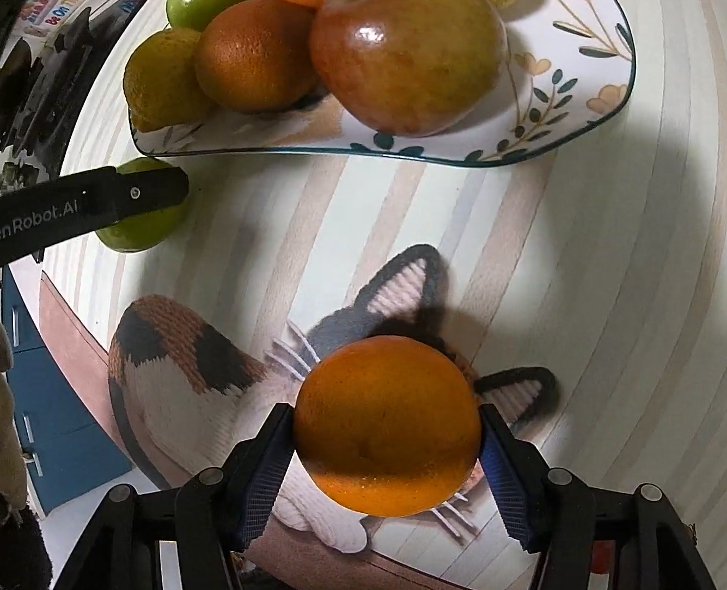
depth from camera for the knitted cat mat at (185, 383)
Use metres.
It's roughly 0.177 metres from the lens.

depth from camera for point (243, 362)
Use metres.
It's roughly 0.161 metres from the lens.

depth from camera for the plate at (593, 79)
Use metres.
It's roughly 0.086 metres from the lens.

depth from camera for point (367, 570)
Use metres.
It's roughly 0.143 metres from the lens.

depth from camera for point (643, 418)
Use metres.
It's roughly 0.100 metres from the lens.

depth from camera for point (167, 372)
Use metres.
It's roughly 0.183 metres from the lens.

